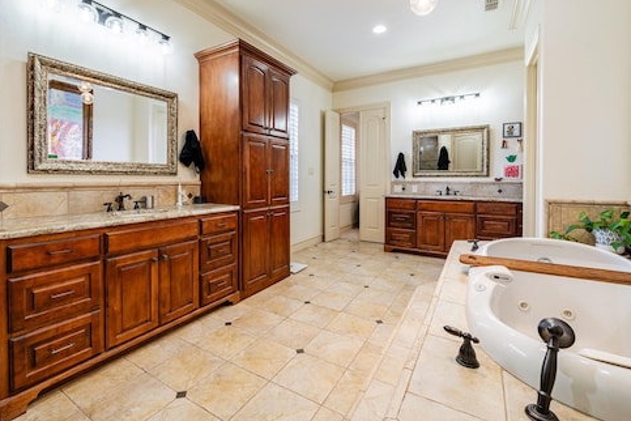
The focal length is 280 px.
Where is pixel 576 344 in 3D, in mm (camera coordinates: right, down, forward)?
(1342, 680, 1639)

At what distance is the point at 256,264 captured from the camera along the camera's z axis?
2906 millimetres

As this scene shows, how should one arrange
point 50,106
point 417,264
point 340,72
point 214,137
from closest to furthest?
point 50,106
point 214,137
point 417,264
point 340,72

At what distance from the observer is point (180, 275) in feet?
7.06

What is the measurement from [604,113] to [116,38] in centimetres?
383

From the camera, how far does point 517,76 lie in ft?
13.2

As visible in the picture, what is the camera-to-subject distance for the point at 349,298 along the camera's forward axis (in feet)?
9.36

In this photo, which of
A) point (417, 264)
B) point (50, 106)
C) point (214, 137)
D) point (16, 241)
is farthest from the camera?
point (417, 264)

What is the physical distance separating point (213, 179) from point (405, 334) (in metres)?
2.12

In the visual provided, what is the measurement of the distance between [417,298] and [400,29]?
9.99 ft

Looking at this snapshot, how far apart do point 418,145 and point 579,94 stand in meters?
2.44

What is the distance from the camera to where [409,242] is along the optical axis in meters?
4.44

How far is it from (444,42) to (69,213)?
4480mm

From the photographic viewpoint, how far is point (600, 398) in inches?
31.7

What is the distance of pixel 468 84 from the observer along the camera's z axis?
430cm

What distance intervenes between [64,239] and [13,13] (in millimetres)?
1494

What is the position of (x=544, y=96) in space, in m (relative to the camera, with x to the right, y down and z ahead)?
(1.85, -0.95, 2.39)

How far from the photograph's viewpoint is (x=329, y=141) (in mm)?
5016

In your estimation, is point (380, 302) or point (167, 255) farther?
point (380, 302)

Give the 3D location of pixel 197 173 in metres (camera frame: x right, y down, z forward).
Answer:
(-1.23, -0.40, 2.83)

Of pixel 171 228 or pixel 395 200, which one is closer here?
pixel 171 228

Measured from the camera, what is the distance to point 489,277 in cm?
151
